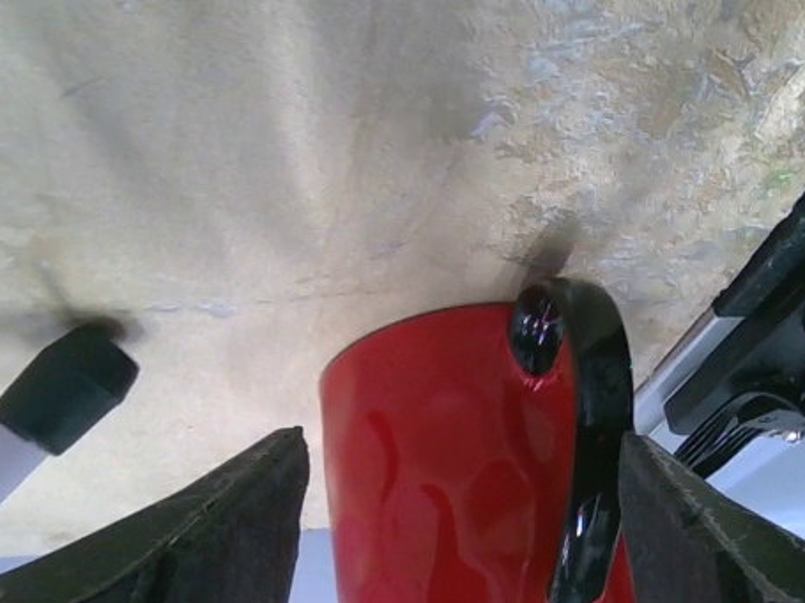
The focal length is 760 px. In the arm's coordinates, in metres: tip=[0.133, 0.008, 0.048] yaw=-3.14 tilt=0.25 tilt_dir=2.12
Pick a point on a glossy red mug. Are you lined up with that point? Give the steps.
Glossy red mug: at (450, 543)
Spot straight below the gripper: (441, 256)
Gap right in the image: about -0.004 m
Gap up in the image: about -0.027 m
Image right, in the arm's axes = (cos(yaw), sin(yaw)) = (cos(-3.14), sin(-3.14)) = (-1.000, -0.002)
Image up, in the arm's axes = (-sin(yaw), cos(yaw)) = (0.002, -1.000)
Move = gap right * image right + gap up * image up = -0.004 * (-1.000, -0.002) + (-0.027) * (0.002, -1.000) = (0.004, 0.027) m
New position = tip + move = (0.133, 0.008) + (0.004, 0.027) = (0.137, 0.035) m
Distance to move = sqrt(0.004^2 + 0.027^2) = 0.027 m
Lined up (within 0.02 m)? 0.027 >= 0.02, so no
